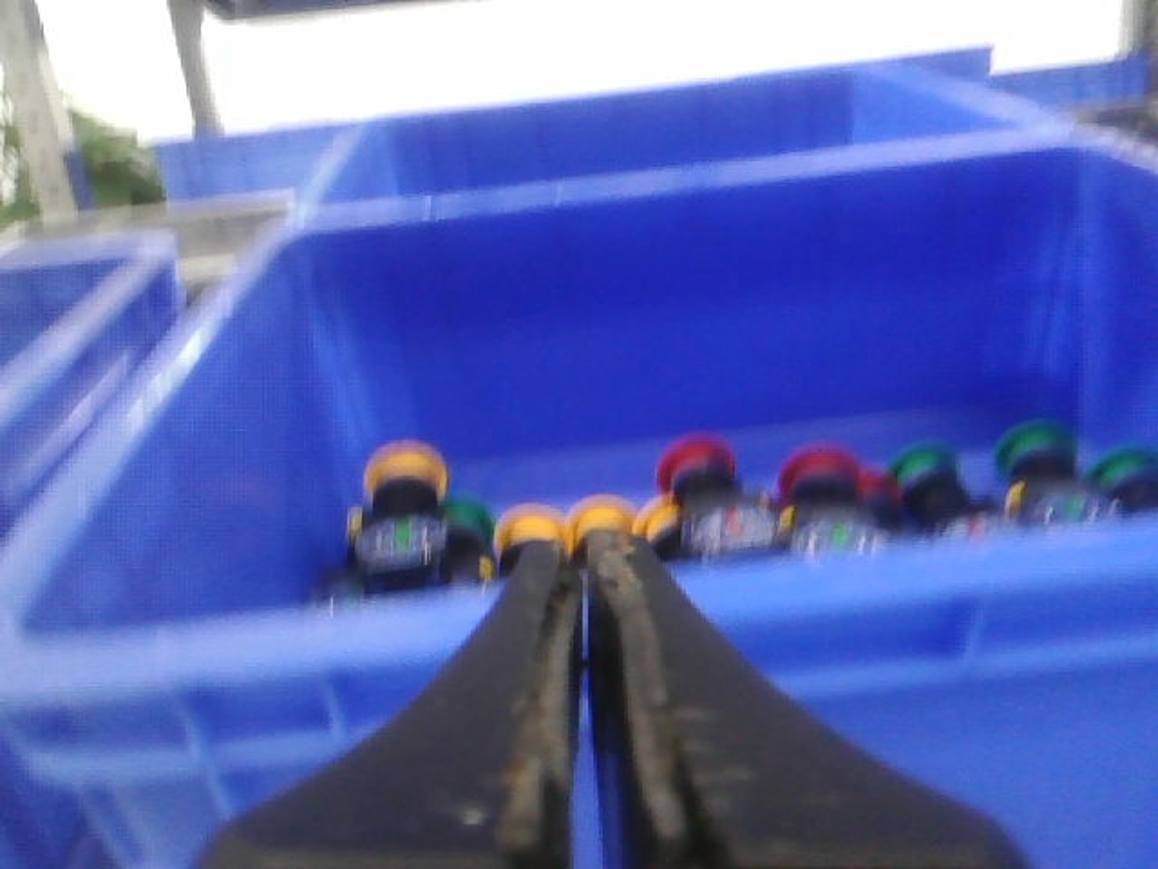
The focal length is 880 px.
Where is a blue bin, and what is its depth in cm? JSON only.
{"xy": [865, 104], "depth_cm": 73.0}
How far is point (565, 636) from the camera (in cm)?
9.8
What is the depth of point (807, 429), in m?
0.522
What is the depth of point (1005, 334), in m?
0.506
